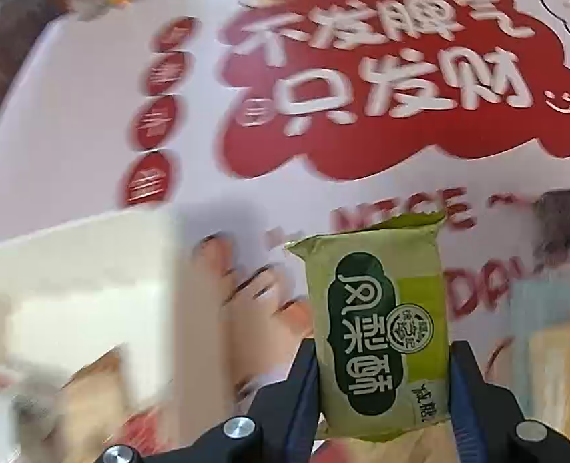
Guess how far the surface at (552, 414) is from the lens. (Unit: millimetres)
163 mm.
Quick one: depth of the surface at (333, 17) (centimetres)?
36.3 cm.
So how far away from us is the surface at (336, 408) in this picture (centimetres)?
10.5 cm.
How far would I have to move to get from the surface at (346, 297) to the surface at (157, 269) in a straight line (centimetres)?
18.2 cm.
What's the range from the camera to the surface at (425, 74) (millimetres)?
306 mm.
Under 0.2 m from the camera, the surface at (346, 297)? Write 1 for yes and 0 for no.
1
